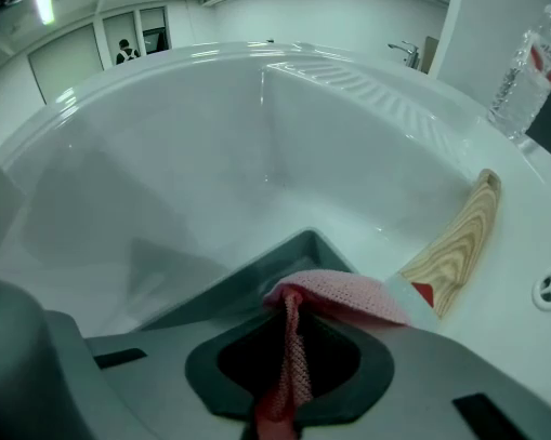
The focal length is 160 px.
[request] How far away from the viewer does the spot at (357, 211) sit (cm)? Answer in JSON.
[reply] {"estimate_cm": 15.9}
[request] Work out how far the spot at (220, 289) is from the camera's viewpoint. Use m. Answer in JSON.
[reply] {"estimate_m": 0.102}
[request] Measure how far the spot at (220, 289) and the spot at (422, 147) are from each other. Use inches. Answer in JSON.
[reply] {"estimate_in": 7.9}
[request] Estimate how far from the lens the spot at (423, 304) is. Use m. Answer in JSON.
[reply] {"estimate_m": 0.066}
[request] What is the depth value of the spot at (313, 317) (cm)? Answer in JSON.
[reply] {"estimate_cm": 8.1}
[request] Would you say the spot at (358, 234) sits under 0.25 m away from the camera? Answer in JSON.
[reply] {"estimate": true}
